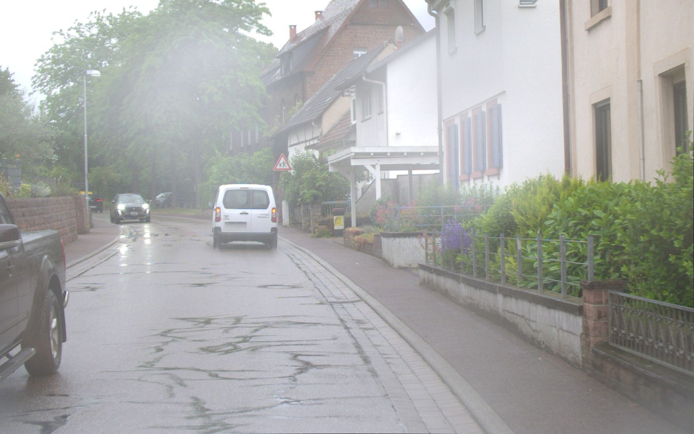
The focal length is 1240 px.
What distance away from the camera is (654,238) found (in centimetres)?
894

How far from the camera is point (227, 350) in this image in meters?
12.1

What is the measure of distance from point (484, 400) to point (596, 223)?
331 centimetres

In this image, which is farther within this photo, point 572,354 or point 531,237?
point 531,237

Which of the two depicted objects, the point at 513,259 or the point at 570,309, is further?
the point at 513,259

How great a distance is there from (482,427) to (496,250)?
6.71m

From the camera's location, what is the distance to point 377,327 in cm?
1506

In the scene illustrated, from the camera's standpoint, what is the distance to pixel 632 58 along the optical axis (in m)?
16.9

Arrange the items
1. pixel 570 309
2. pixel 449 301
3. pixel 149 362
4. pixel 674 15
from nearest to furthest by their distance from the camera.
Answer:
pixel 570 309 → pixel 149 362 → pixel 674 15 → pixel 449 301

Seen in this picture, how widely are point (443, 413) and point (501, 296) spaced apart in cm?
472

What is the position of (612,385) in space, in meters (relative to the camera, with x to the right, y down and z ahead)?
(1.97, 1.26, 9.09)

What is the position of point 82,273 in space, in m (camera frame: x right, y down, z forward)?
(-5.27, 1.21, 24.92)

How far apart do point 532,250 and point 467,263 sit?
2.82 meters

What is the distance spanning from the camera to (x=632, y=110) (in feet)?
55.6

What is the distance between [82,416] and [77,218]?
101 feet

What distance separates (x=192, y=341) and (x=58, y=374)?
2.50m

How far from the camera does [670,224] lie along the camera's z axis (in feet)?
28.8

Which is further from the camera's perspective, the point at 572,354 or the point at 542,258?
the point at 542,258

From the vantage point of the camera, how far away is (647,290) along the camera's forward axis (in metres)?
10.7

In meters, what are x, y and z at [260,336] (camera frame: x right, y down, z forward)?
(-0.91, 1.34, 13.44)

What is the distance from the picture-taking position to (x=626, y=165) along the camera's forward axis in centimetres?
1735

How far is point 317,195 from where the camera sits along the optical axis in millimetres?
42373

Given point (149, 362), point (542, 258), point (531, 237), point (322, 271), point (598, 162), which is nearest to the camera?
point (149, 362)
